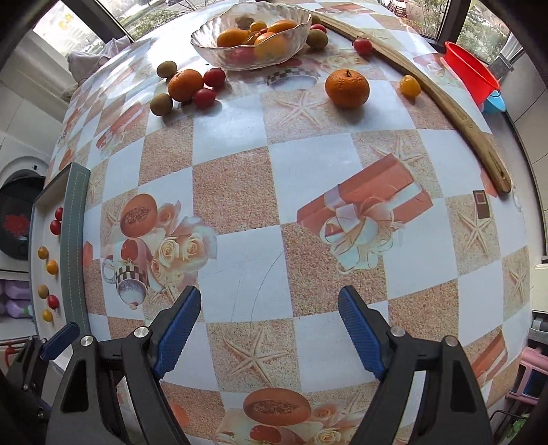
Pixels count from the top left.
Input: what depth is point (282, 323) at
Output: Approximately 13.3 centimeters.
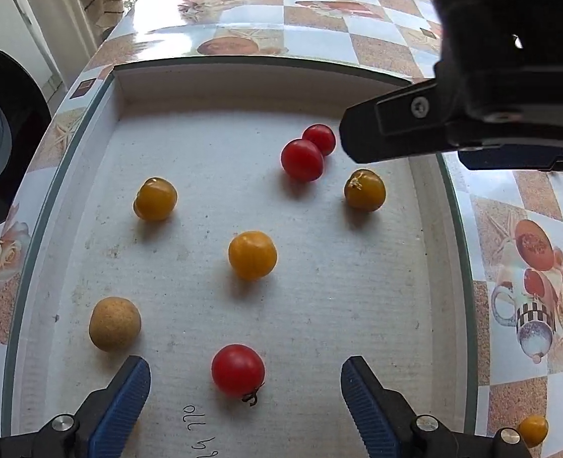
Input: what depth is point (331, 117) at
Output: Approximately 20.5 centimeters.
